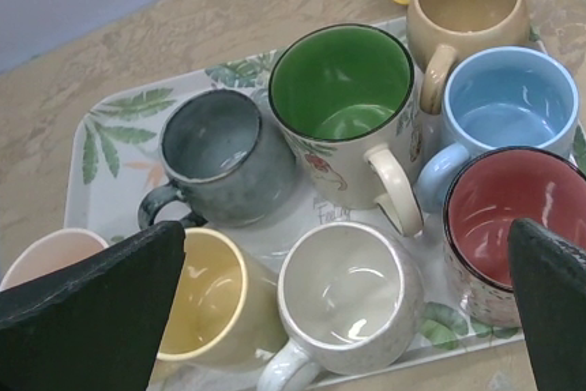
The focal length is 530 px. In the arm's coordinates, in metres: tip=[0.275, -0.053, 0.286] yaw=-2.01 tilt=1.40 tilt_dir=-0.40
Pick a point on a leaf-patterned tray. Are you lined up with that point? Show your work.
Leaf-patterned tray: pixel (116, 166)
Spot straight below the gripper: (424, 379)
Gap right in the picture ≈ -0.279 m
Gap up in the picture ≈ 0.189 m
Picture right, in the arm's axes = (cos(yaw), sin(yaw)) = (cos(-2.01), sin(-2.01)) = (-0.425, -0.905)
Picture up, in the arm's axes = (-sin(yaw), cos(yaw)) = (0.905, -0.425)
Move = gap right × picture right + gap up × picture up = -0.279 × (-0.425, -0.905) + 0.189 × (0.905, -0.425) = (0.290, 0.172) m
Goal = tip + move = (0.275, -0.053) + (0.290, 0.172) = (0.565, 0.119) m
Length of the move = √(0.290² + 0.172²) = 0.337 m
Lined up (within 0.02 m)? 0.337 ≥ 0.02, so no
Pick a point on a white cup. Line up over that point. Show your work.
White cup: pixel (349, 285)
Spot straight below the gripper: (424, 379)
Gap right in the picture ≈ -0.052 m
Gap up in the picture ≈ 0.065 m
Picture right, in the arm's axes = (cos(yaw), sin(yaw)) = (cos(-2.01), sin(-2.01)) = (-0.425, -0.905)
Picture up, in the arm's axes = (-sin(yaw), cos(yaw)) = (0.905, -0.425)
Move = gap right × picture right + gap up × picture up = -0.052 × (-0.425, -0.905) + 0.065 × (0.905, -0.425) = (0.081, 0.019) m
Goal = tip + move = (0.275, -0.053) + (0.081, 0.019) = (0.356, -0.034) m
Length of the move = √(0.081² + 0.019²) = 0.083 m
Lined up before the move (within 0.02 m)? 0.083 ≥ 0.02, so no
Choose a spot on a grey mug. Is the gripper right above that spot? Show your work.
Grey mug: pixel (250, 180)
Spot straight below the gripper: (424, 379)
Gap right in the picture ≈ -0.111 m
Gap up in the picture ≈ 0.123 m
Picture right, in the arm's axes = (cos(yaw), sin(yaw)) = (cos(-2.01), sin(-2.01)) = (-0.425, -0.905)
Picture up, in the arm's axes = (-sin(yaw), cos(yaw)) = (0.905, -0.425)
Move = gap right × picture right + gap up × picture up = -0.111 × (-0.425, -0.905) + 0.123 × (0.905, -0.425) = (0.158, 0.048) m
Goal = tip + move = (0.275, -0.053) + (0.158, 0.048) = (0.433, -0.005) m
Length of the move = √(0.158² + 0.048²) = 0.165 m
Lined up (within 0.02 m)? 0.165 ≥ 0.02, so no
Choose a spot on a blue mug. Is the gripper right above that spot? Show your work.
Blue mug: pixel (510, 94)
Spot straight below the gripper: (424, 379)
Gap right in the picture ≈ 0.085 m
Gap up in the picture ≈ 0.209 m
Picture right, in the arm's axes = (cos(yaw), sin(yaw)) = (cos(-2.01), sin(-2.01)) = (-0.425, -0.905)
Picture up, in the arm's axes = (-sin(yaw), cos(yaw)) = (0.905, -0.425)
Move = gap right × picture right + gap up × picture up = 0.085 × (-0.425, -0.905) + 0.209 × (0.905, -0.425) = (0.153, -0.166) m
Goal = tip + move = (0.275, -0.053) + (0.153, -0.166) = (0.428, -0.219) m
Length of the move = √(0.153² + (-0.166)²) = 0.226 m
Lined up (within 0.02 m)? 0.226 ≥ 0.02, so no
